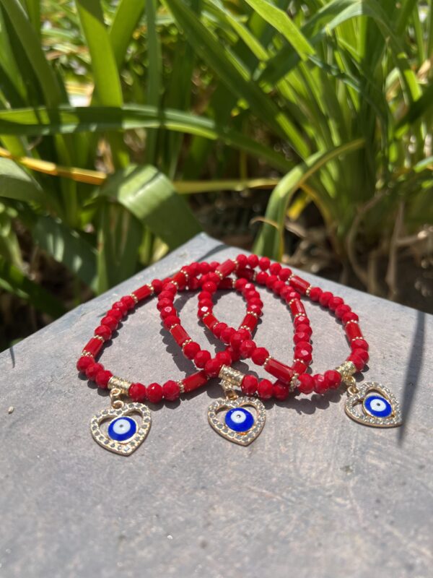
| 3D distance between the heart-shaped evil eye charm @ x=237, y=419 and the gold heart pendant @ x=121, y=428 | 0.036 m |
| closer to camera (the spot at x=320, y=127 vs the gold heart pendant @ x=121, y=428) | The gold heart pendant @ x=121, y=428 |
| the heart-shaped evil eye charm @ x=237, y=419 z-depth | 0.255 m |
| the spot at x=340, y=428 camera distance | 0.255 m |
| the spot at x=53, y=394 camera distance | 0.267 m |
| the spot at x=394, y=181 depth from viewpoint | 0.350 m |
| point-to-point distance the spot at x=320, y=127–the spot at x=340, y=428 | 0.142 m |
